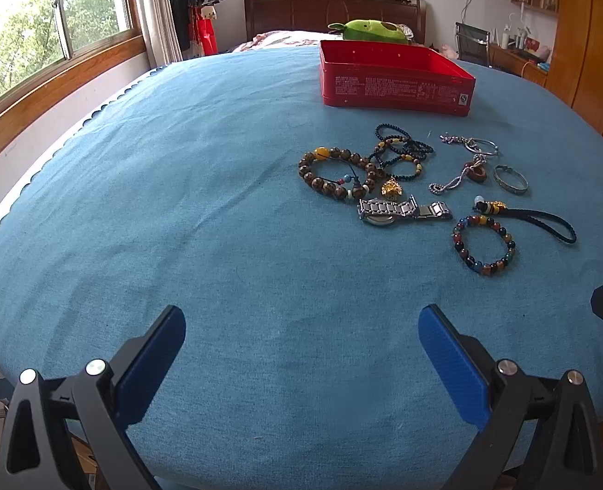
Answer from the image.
Input: How far back from the lens is the blue-clothed worktop @ 162,228 (centimeters)?
Output: 23.5
Input: Can you tell how far the point at 159,13 is from the camera (centimeters)?
Output: 129.1
Input: Along the viewing direction, how far away is the point at 69,198 (centimeters)?
Output: 27.8
Input: Which would the camera see as farther away: the point at 198,96 or the point at 352,370?
Output: point at 198,96
Input: Going by depth from the camera, is the point at 141,278 the nearer one relative to the point at 143,192?
Output: Yes
Input: Work out how far the point at 334,171 is from the camera's viewpoint. [centimeters]
Output: 27.6
Input: How far from the blue-clothed worktop @ 162,228 is the point at 159,13 (centimeters)?
Output: 209.6
